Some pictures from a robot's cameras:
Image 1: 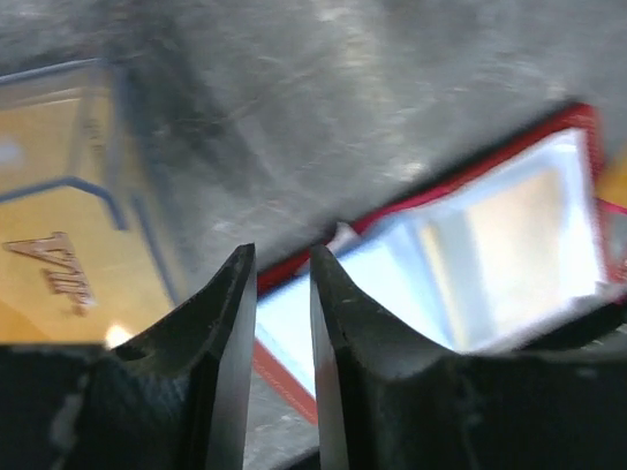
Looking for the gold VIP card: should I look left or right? Left.
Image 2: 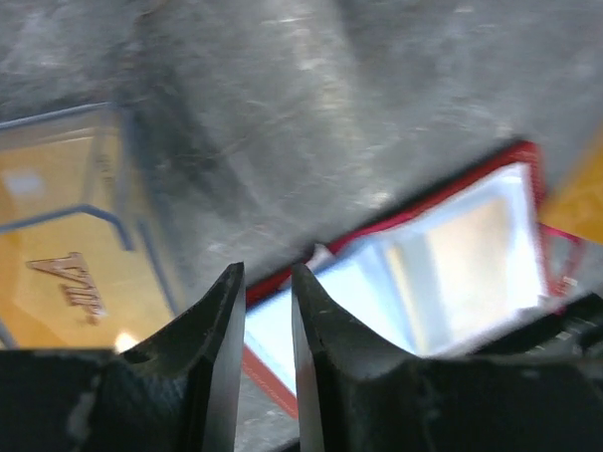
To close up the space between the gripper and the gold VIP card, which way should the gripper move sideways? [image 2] Left.
